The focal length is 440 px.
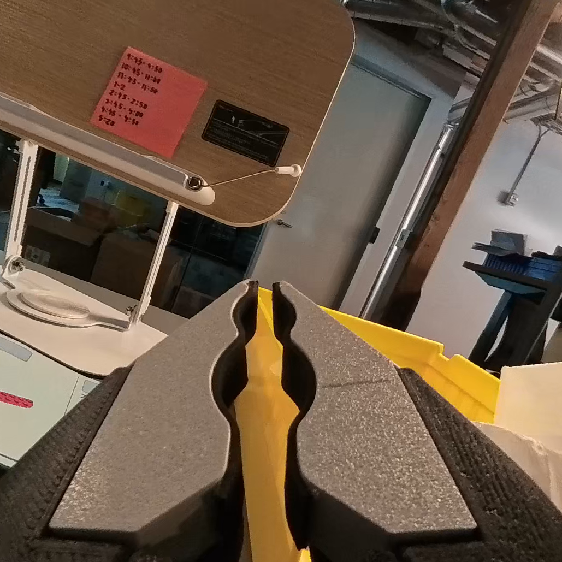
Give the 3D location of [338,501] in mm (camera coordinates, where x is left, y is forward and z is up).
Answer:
(-9, 65, -35)

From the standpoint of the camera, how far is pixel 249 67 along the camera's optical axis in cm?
41.6

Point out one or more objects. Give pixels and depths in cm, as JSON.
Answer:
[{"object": "yellow bin", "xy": [451, 367], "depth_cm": 42.4}]

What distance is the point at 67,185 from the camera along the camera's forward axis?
4.62 m

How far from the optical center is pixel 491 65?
287.3cm

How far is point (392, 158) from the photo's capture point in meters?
4.21

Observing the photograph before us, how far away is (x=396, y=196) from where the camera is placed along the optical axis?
4.22 m

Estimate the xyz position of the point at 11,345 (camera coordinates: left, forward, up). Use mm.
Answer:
(186, 294, -47)

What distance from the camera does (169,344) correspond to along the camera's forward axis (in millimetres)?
101

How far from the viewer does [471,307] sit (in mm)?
4871

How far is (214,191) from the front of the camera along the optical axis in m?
0.39

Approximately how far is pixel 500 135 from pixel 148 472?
5.43m
